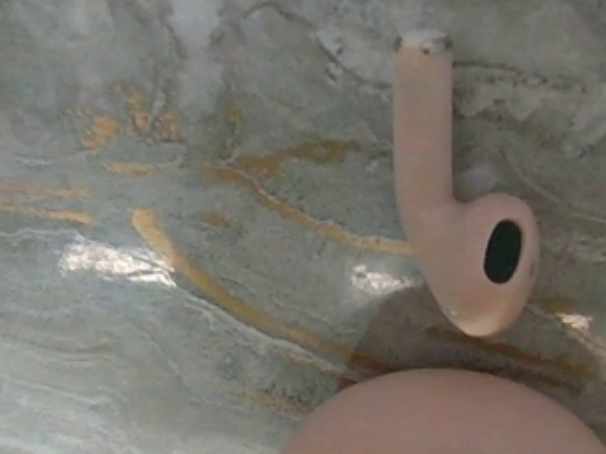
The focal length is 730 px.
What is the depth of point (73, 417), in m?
0.108
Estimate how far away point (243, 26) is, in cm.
7.7
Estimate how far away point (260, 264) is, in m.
0.092
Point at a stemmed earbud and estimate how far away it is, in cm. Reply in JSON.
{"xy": [454, 221], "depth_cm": 7.8}
